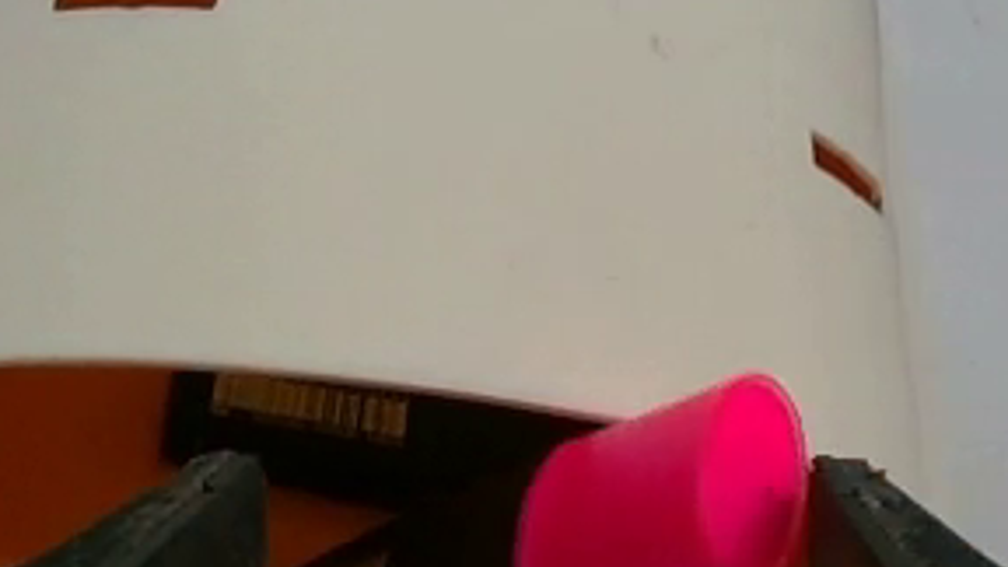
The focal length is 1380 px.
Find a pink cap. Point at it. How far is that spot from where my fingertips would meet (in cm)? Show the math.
Where the fingertips would meet: pixel (529, 486), depth ≈ 14.9 cm
Pink cap: pixel (670, 512), depth ≈ 13.6 cm
Forward = object depth - fingertip depth = 13.6 - 14.9 = -1.3 cm
Right of the fingertips ≈ 1.4 cm
Down from the fingertips ≈ 0.1 cm
Distance = √(forward² + right² + down²) = √((-1.3)² + 1.4² + 0.1²) = 1.9 cm
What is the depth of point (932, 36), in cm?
62.5
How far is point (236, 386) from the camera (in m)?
0.22
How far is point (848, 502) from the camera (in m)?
0.13
